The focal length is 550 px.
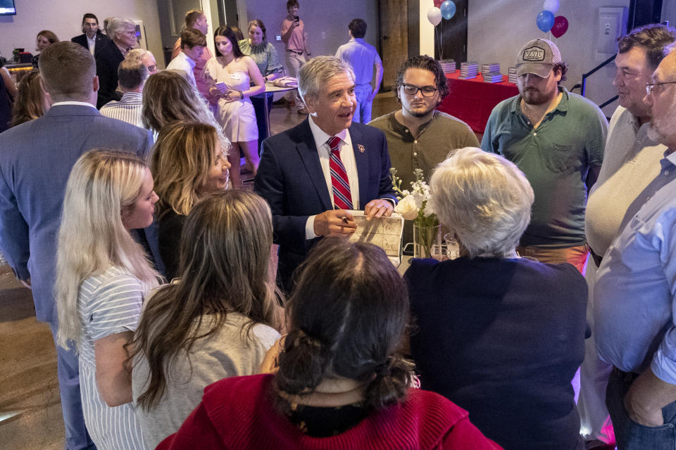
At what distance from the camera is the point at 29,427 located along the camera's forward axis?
2.83 m

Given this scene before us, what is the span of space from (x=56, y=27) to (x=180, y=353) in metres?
11.5

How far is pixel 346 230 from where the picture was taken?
6.74ft

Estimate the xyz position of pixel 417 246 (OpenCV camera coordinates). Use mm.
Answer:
(318, 85, 2178)

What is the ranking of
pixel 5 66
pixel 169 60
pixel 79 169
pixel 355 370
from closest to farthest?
pixel 355 370, pixel 79 169, pixel 5 66, pixel 169 60

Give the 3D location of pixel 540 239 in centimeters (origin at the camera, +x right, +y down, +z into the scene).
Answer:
(106, 8, 288)

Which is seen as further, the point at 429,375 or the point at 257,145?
the point at 257,145

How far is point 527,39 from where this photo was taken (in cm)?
852

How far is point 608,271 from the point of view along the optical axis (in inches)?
65.6

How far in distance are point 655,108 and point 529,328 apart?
82cm

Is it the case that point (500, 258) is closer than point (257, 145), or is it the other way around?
point (500, 258)

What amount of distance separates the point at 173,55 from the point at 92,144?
4445mm

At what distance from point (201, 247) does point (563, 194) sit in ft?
6.91

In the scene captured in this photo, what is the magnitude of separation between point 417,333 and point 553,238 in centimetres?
174

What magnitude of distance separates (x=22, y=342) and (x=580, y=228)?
3.51m

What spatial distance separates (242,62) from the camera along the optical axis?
19.0 ft

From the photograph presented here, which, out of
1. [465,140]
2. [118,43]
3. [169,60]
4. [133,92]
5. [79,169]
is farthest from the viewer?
[169,60]

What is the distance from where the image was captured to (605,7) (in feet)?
24.6

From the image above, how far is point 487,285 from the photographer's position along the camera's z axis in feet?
4.38

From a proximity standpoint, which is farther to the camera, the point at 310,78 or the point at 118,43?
the point at 118,43

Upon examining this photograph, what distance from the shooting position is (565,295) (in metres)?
1.34

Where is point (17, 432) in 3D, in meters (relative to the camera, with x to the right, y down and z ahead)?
(-1.63, 1.06, 2.80)

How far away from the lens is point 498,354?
132cm
